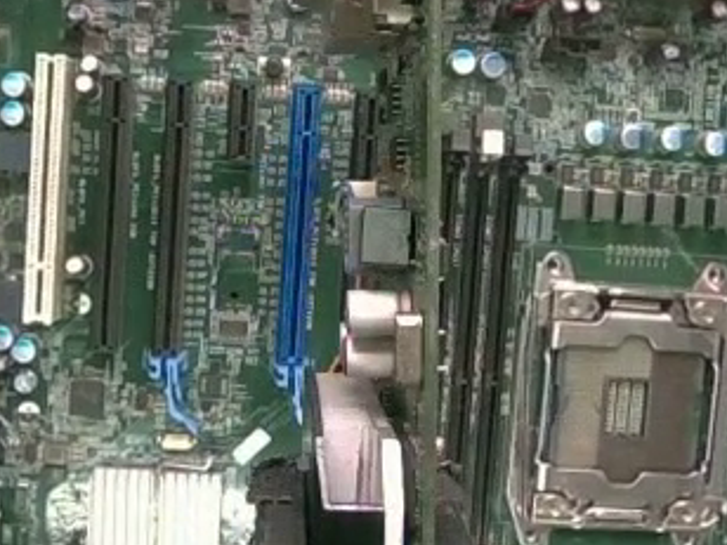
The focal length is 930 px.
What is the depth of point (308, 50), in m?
0.306
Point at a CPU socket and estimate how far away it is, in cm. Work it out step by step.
Pixel: (624, 392)
Edge pixels: (615, 530), (630, 287)
Apparent size = sqrt((630 - 615)^2 + (530 - 287)^2) = 243 px
Actual size: about 8.4 cm
Depth = focal length * actual size / apparent size = 930 * 8.4 / 243 = 32.1 cm
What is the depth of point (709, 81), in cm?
31.2
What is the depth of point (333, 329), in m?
0.309
